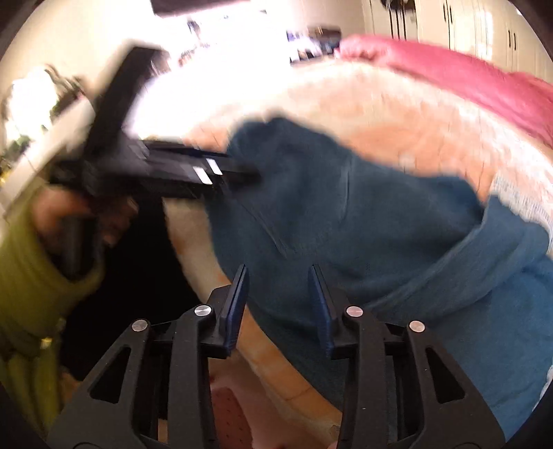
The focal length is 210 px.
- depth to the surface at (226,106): 438 millimetres
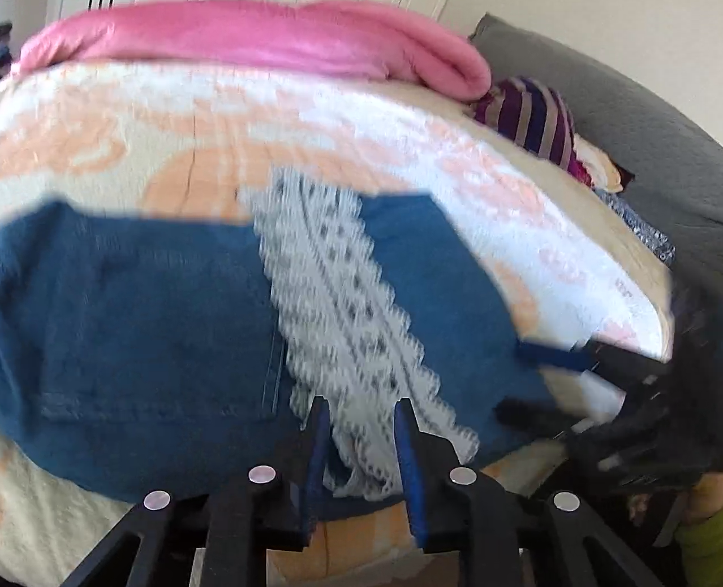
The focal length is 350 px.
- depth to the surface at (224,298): 167 millimetres
